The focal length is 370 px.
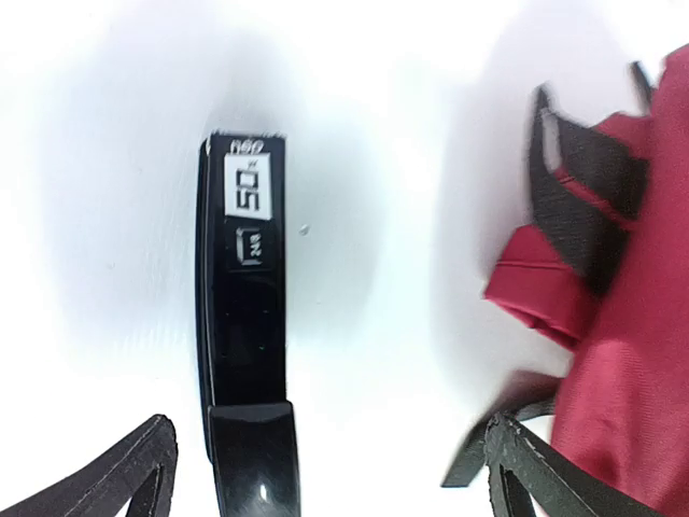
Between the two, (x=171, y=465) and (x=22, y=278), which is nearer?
(x=171, y=465)

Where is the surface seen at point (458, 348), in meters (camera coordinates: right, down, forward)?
(0.066, 0.052, 0.185)

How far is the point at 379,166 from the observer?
155 millimetres

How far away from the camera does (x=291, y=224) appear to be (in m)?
0.147

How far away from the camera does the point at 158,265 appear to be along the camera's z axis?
0.133 metres

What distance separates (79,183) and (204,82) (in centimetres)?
6.3

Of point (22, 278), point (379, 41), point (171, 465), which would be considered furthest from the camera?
point (379, 41)

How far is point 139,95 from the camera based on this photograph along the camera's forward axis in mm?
120

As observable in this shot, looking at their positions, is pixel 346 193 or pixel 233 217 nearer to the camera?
pixel 233 217

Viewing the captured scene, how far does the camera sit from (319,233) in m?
0.151

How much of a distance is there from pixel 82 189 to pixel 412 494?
0.247 metres

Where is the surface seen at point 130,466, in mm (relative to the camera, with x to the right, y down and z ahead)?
(-48, 50, 66)

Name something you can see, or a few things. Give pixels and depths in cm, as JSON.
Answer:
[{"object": "black bar-shaped gadget", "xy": [245, 323], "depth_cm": 10.3}]

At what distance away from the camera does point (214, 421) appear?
95 mm

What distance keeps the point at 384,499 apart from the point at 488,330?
12.2 cm

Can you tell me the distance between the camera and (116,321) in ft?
0.426

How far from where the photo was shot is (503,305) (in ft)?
0.552

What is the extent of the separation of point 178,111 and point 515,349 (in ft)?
0.717
